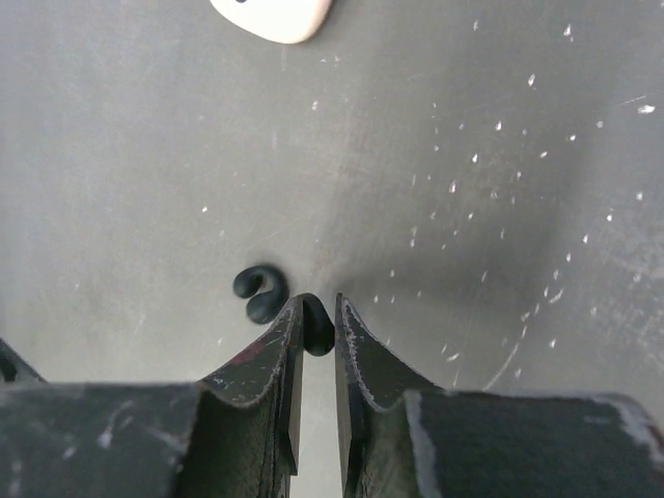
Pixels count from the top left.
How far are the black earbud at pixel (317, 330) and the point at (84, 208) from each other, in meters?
Roughly 0.193 m

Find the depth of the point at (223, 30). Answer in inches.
Roughly 7.0 in

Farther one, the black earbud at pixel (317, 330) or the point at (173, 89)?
The point at (173, 89)

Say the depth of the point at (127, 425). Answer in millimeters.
Roughly 32 mm

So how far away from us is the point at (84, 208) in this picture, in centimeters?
Roughly 25.7 cm

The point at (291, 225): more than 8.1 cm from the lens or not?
Yes

